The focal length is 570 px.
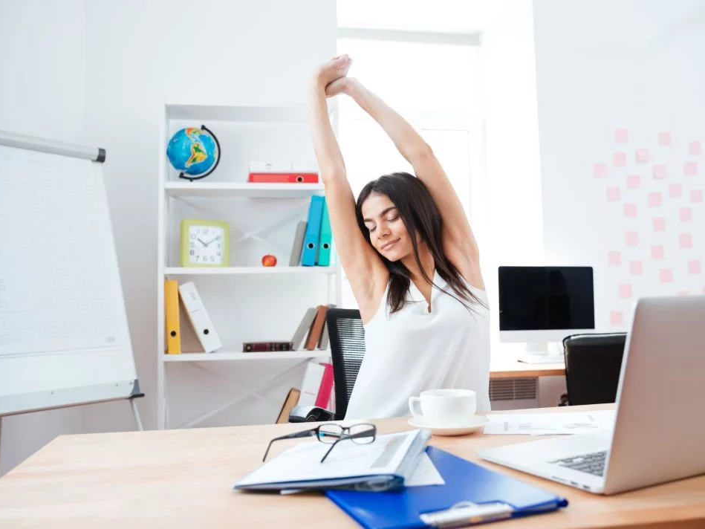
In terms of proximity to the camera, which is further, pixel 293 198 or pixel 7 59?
pixel 293 198

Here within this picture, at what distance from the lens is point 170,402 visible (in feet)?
9.07

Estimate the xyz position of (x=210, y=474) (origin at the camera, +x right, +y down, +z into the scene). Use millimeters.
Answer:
(-190, 281, 764)

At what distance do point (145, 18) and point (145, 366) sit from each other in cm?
175

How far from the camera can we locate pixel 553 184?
3126mm

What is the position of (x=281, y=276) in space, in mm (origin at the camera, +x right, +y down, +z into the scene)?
(-362, 58, 2903)

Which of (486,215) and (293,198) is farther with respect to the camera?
(486,215)

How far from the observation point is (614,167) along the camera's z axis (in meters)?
3.21

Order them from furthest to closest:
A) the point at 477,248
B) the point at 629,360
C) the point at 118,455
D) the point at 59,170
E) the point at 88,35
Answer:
the point at 88,35, the point at 59,170, the point at 477,248, the point at 118,455, the point at 629,360

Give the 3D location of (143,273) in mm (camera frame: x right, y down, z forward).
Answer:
(-1024, 45, 2785)

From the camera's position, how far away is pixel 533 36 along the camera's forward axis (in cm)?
317

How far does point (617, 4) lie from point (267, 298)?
259cm

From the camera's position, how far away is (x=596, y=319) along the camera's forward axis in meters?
3.12

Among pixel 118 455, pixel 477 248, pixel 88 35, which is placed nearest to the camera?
pixel 118 455

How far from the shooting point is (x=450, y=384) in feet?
4.87

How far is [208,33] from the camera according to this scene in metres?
2.94

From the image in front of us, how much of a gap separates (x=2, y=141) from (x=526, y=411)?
1.92m

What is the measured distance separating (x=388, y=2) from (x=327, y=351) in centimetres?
208

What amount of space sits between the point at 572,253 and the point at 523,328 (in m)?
0.60

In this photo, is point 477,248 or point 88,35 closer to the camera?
point 477,248

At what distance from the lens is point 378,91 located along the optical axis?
357cm

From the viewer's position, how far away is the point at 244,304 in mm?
2868

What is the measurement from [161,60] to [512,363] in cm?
232
